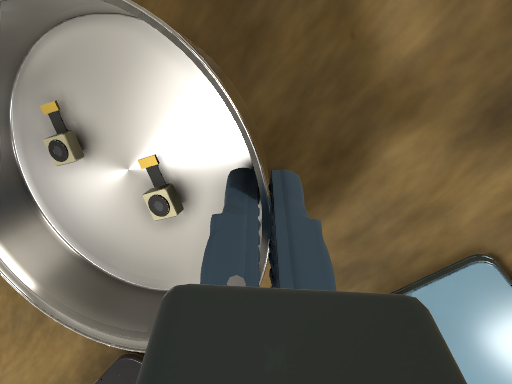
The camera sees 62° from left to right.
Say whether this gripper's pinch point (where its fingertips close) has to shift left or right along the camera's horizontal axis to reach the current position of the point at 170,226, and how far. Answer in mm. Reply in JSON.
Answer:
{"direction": "left", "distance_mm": 41}

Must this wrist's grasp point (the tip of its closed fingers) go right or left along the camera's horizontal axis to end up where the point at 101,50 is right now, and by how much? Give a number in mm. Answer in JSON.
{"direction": "left", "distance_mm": 64}

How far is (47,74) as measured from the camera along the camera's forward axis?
0.18 meters

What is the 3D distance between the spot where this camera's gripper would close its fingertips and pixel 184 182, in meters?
0.04

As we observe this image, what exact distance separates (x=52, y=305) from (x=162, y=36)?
0.13 m

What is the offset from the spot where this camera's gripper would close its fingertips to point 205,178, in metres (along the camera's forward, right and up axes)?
(0.009, -0.024, 0.004)

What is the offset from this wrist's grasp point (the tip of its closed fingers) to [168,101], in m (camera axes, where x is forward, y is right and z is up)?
(0.000, -0.037, 0.034)

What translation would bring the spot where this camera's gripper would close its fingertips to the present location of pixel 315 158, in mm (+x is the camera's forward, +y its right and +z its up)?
(56, 28, 16)

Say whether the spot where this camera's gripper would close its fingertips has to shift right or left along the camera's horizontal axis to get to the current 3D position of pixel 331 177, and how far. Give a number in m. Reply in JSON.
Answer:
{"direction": "right", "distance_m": 0.037}

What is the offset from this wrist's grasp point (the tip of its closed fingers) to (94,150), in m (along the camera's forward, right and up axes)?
(0.022, -0.074, 0.017)

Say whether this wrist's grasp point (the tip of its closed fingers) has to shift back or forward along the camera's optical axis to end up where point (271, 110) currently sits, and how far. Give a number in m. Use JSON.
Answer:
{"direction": "forward", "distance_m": 0.053}

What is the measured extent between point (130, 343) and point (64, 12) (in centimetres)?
13.9

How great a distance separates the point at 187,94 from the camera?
165 mm

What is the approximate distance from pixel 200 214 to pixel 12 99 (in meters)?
0.10

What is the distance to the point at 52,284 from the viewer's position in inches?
8.18

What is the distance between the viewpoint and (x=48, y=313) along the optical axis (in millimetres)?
202

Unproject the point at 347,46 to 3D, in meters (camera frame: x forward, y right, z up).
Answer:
(0.198, 0.042, 0.067)

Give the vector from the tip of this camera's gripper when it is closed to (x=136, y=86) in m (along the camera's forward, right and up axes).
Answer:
(0.002, -0.050, 0.041)

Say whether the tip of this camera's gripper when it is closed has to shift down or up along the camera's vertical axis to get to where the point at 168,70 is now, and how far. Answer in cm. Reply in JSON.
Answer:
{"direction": "up", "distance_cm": 4.5}

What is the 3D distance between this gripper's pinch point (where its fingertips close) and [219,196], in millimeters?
21
